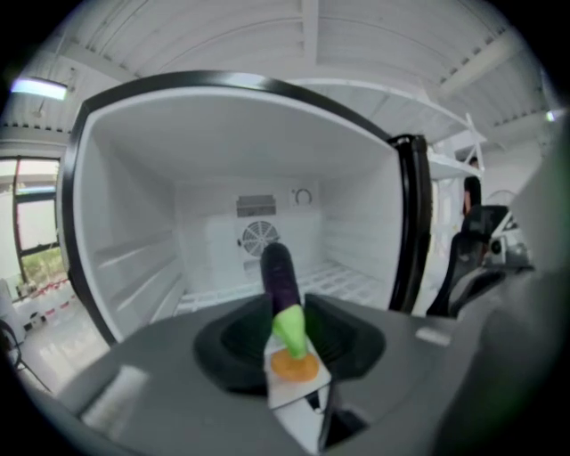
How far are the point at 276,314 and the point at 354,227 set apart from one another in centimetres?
23.6

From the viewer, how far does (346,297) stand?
18.9 centimetres

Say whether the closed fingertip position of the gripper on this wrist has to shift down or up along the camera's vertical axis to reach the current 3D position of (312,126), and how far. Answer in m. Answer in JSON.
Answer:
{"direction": "up", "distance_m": 0.160}

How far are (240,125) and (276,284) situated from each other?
0.504 feet

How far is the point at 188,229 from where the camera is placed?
0.769 feet

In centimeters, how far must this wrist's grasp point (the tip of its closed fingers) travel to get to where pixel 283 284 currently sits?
1.2

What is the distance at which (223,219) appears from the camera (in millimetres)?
264

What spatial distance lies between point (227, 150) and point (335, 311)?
0.648 feet

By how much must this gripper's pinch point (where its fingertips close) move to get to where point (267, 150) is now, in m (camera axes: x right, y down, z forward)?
(-0.033, -0.159, 0.058)

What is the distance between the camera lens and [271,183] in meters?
0.30

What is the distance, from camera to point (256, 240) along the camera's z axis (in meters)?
0.29

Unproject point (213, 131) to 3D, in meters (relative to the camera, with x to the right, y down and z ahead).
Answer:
(-0.072, -0.095, 0.106)

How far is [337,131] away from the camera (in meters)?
0.13

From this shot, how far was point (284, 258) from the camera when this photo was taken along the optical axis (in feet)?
0.44

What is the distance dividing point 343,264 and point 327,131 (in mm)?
278

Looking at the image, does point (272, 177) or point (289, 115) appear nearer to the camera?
point (289, 115)

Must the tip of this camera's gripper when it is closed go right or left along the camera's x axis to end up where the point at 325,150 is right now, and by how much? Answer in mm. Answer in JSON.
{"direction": "right", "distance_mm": 49}

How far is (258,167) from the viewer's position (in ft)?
0.75

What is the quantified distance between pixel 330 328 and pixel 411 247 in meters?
0.22

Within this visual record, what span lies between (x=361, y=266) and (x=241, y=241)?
25.9 cm

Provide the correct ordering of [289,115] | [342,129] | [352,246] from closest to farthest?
[289,115] → [342,129] → [352,246]

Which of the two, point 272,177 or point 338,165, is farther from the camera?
point 272,177

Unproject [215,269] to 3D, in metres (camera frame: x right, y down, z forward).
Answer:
(-0.153, 0.090, 0.263)

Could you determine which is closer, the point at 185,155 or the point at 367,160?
the point at 185,155

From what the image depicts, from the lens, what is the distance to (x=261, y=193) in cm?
29.2

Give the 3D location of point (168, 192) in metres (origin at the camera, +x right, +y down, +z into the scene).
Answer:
(-0.212, -0.063, 0.194)

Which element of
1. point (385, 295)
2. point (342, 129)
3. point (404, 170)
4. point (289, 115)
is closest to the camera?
point (289, 115)
